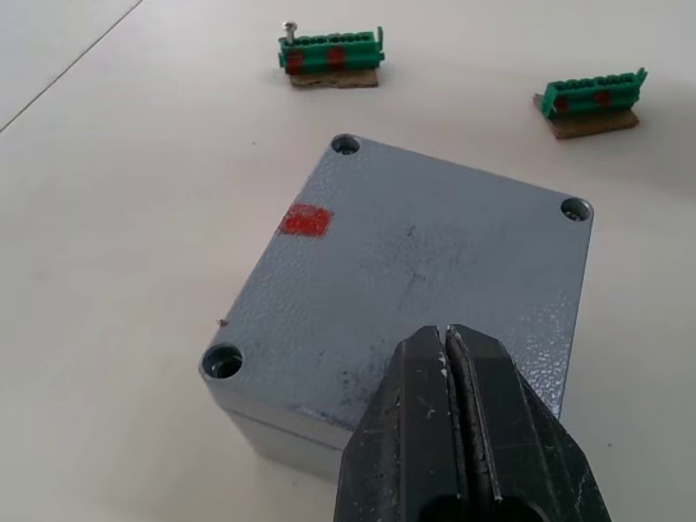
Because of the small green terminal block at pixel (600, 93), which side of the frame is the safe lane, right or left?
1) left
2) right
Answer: 1
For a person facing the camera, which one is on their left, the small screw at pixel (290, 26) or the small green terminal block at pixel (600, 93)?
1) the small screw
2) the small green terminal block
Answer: 2
